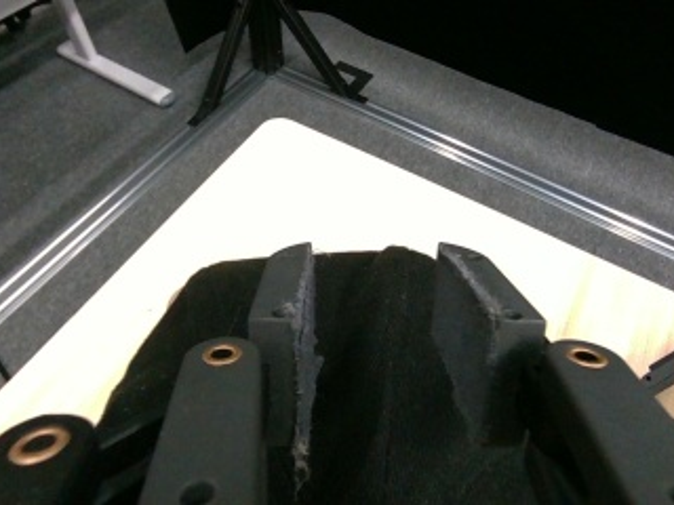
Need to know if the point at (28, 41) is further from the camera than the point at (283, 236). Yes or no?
yes
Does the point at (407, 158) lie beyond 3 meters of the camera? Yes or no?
no
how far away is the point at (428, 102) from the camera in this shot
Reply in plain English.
Estimated at 1.60 meters.
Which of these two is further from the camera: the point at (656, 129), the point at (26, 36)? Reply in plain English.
Farther: the point at (26, 36)
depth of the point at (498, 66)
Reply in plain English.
I'd estimate 1.30 meters.
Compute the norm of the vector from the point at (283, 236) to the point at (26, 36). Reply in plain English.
roughly 1.80 meters
